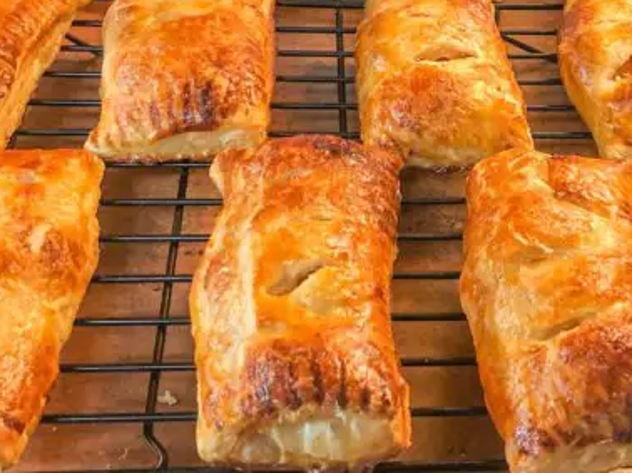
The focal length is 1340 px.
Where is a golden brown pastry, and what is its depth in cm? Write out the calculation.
Position in the image: (301, 308)
Edges: (295, 465), (308, 137)
Span in the image = sqrt((308 - 295)^2 + (465 - 137)^2) = 328 px
Real span: about 10.1 cm
Distance from the camera = focal length * real span / span in the image = 1340 * 10.1 / 328 = 41.3 cm
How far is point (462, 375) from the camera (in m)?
0.443
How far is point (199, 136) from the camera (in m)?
0.494
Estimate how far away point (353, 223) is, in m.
0.444
